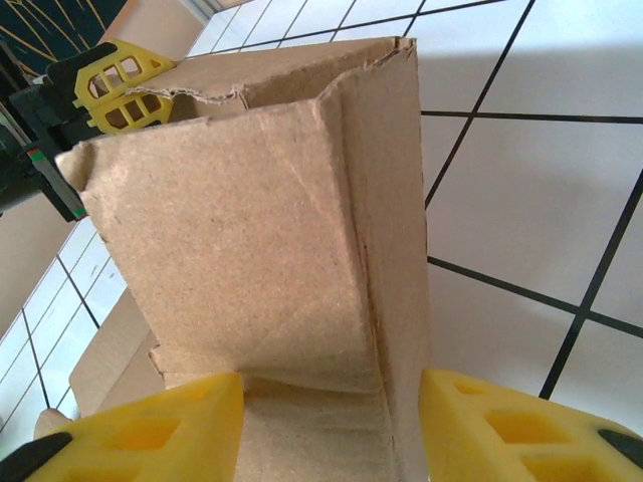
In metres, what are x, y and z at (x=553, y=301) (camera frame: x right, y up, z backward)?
(0.106, -0.026, -0.180)

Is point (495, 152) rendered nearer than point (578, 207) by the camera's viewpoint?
No

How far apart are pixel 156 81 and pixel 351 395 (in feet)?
0.59

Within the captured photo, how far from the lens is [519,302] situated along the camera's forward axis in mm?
188

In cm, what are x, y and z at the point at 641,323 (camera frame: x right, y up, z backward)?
(12.8, -3.1, -15.7)

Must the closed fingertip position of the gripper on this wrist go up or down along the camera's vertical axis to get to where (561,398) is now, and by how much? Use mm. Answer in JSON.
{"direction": "down", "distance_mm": 29}

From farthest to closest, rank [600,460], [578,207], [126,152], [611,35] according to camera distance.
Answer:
[611,35] → [578,207] → [126,152] → [600,460]

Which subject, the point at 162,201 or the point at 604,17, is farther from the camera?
the point at 604,17

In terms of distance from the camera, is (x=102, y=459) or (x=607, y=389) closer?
(x=102, y=459)

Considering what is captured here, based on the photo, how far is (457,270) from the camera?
8.46 inches

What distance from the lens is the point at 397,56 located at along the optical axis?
9.3 centimetres

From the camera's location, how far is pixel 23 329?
598mm

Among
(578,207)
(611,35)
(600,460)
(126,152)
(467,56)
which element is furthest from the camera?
(467,56)

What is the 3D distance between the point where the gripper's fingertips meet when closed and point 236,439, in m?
0.02

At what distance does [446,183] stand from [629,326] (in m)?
0.12

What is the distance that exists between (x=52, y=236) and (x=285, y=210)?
2.466 feet

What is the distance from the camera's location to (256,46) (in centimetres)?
51.9

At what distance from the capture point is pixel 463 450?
2.58 inches

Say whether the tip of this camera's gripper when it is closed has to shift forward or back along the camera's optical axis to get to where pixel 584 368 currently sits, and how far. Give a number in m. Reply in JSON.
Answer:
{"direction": "forward", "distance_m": 0.068}

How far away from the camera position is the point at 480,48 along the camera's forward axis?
0.28 metres

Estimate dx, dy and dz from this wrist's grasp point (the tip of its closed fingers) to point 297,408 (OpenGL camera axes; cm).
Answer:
(-0.8, -0.5, -0.3)

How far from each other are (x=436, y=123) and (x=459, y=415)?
0.24 m

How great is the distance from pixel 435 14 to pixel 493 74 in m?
0.10

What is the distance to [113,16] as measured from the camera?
0.67 metres

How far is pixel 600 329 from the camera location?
0.16 metres

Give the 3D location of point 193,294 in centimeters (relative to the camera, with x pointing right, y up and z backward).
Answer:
(-3.0, -1.2, -9.3)

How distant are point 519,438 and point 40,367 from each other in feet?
1.93
